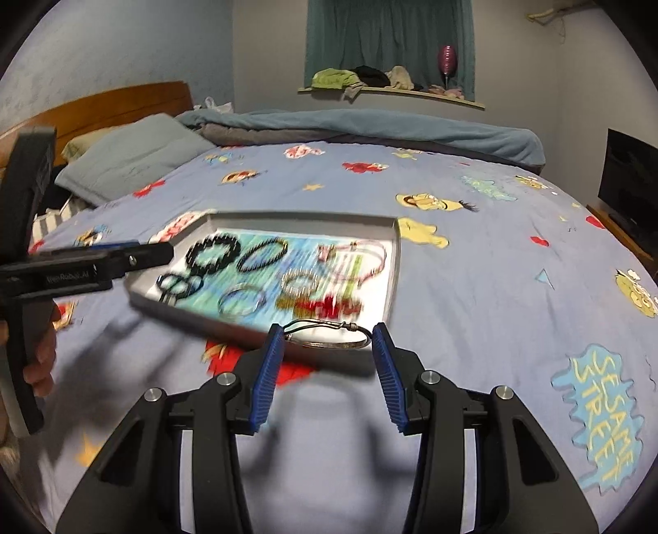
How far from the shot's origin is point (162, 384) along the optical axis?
0.530 ft

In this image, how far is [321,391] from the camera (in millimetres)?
161

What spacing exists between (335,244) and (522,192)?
0.58 metres

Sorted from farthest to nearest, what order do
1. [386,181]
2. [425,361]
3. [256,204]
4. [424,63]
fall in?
[424,63] > [386,181] > [256,204] > [425,361]

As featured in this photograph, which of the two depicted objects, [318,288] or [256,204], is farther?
[256,204]

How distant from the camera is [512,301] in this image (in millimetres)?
213

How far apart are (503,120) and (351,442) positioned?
2474mm

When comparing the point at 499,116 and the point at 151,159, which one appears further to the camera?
the point at 499,116

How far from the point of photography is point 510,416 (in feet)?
0.16

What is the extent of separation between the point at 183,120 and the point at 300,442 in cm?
154.9

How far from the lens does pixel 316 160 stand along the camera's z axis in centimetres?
72.2

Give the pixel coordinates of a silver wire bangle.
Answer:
(329, 335)

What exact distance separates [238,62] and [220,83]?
354mm

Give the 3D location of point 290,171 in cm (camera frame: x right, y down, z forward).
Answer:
(-9.7, -26.7, 64.5)

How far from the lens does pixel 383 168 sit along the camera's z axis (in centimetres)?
64.2

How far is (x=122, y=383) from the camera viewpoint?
15.6 cm

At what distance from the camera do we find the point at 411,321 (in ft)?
0.69

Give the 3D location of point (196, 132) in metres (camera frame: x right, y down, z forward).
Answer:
(-0.676, -0.715, 1.053)
